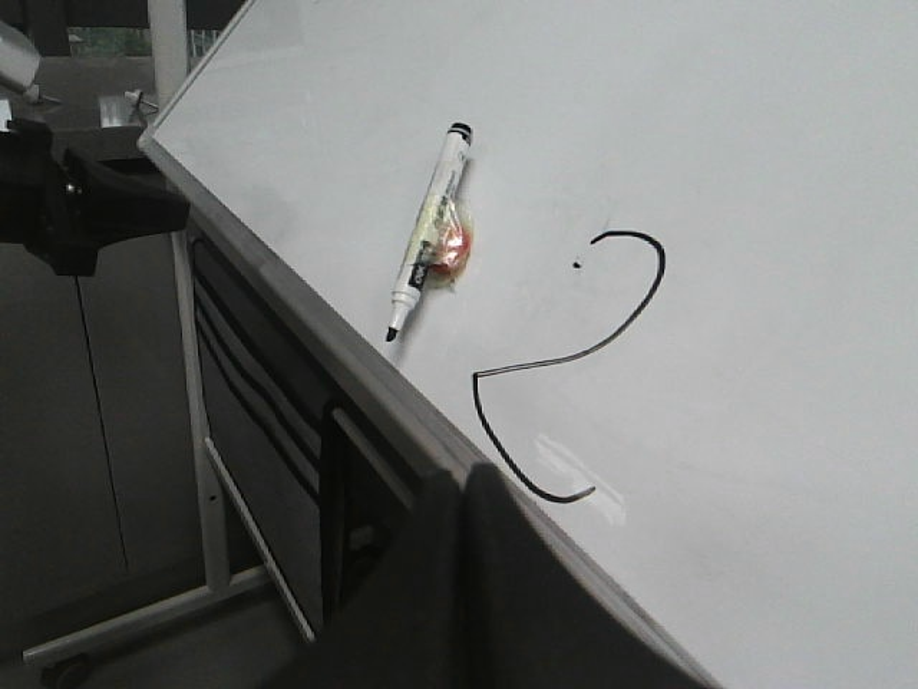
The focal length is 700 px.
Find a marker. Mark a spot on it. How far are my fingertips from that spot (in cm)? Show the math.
Where the fingertips would meet: at (468, 520), depth ≈ 11.7 cm
Marker: at (448, 172), depth ≈ 39.5 cm
Forward = object depth - fingertip depth = 39.5 - 11.7 = 27.8 cm
Right of the fingertips ≈ -1.0 cm
Down from the fingertips ≈ -12.0 cm
Straight-line distance = sqrt(forward^2 + right^2 + down^2) = sqrt(27.8^2 + (-1.0)^2 + (-12.0)^2) = 30.3 cm
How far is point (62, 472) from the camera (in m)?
1.033
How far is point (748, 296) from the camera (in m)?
0.280
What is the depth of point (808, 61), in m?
0.312
